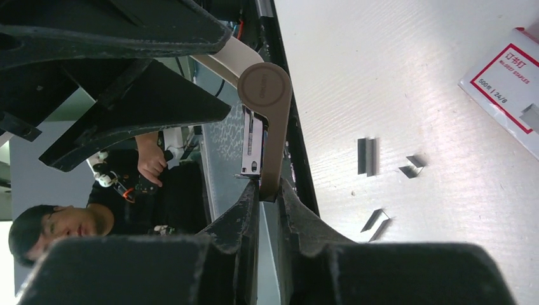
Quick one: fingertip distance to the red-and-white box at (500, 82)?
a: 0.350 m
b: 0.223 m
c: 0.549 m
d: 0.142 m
d
